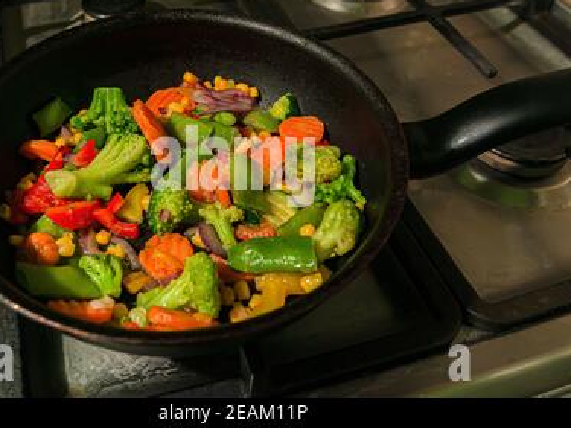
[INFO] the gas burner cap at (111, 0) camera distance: 75.1 centimetres.
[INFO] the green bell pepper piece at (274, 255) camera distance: 59.2 centimetres.
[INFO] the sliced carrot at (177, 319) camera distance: 56.9 centimetres.
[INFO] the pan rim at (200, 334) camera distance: 50.2 centimetres.
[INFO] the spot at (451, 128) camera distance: 59.7 centimetres.
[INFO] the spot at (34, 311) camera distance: 50.6 centimetres.
